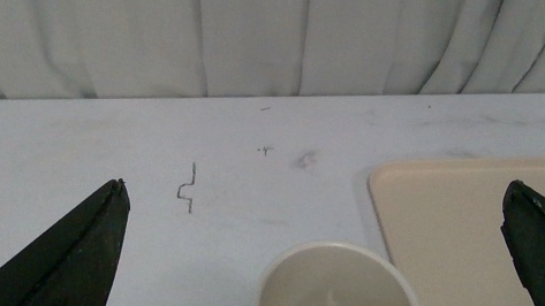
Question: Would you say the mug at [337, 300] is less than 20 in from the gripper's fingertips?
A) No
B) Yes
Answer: B

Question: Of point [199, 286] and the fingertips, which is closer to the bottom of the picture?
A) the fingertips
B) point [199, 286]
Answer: B

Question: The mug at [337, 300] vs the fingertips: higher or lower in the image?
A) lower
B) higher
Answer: A

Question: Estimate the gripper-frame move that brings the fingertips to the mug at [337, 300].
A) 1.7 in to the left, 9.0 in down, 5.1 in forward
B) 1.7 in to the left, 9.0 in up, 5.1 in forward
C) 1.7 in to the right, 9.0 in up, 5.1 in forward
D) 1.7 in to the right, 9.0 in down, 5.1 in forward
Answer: D

